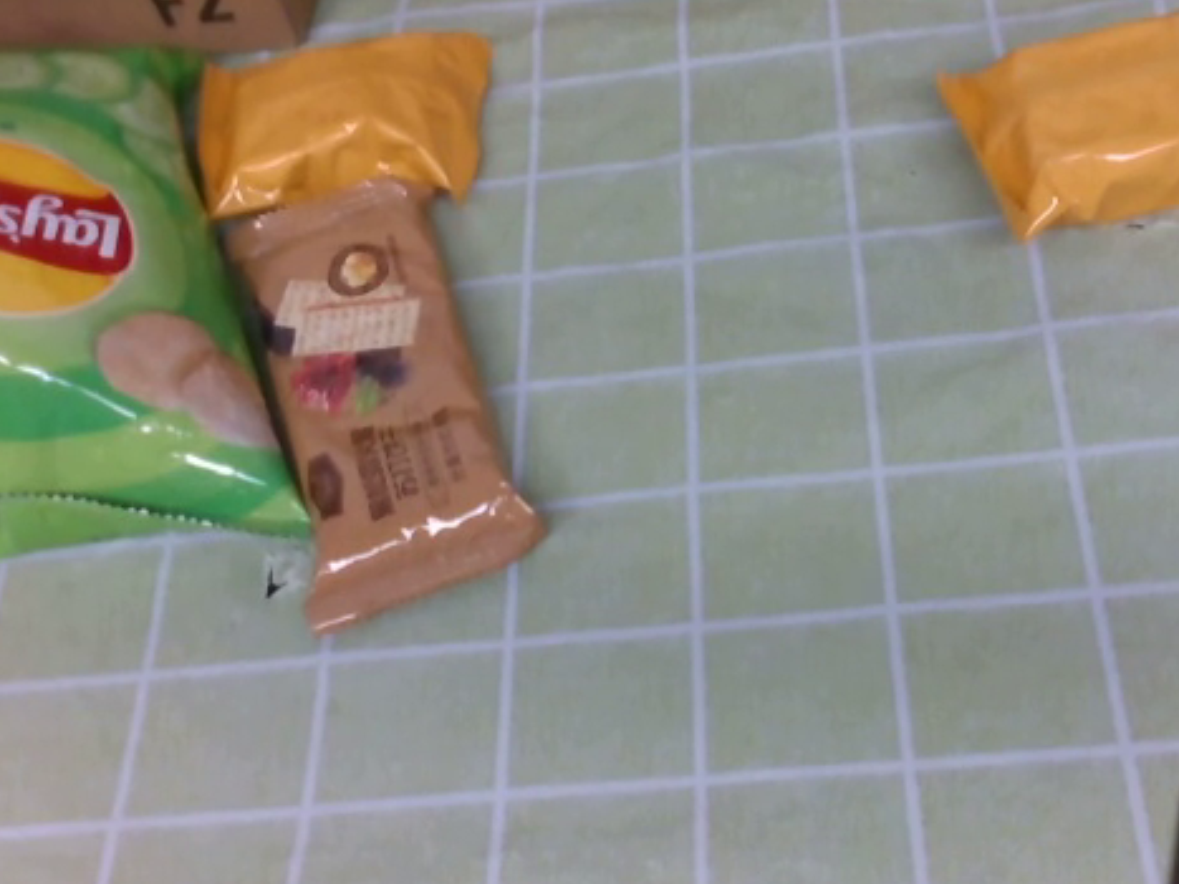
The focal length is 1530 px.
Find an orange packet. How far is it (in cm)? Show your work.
Pixel: (1117, 114)
Endpoints: (1099, 30), (1138, 216)
Size in pixels = √((1138 - 1099)² + (216 - 30)²) = 190 px
Real size ≈ 5.6 cm
Distance = focal length · real size / size in pixels = 1530 · 5.6 / 190 = 45.1 cm
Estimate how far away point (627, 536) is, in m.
0.395
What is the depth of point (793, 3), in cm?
49.4
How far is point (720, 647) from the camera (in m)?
0.375
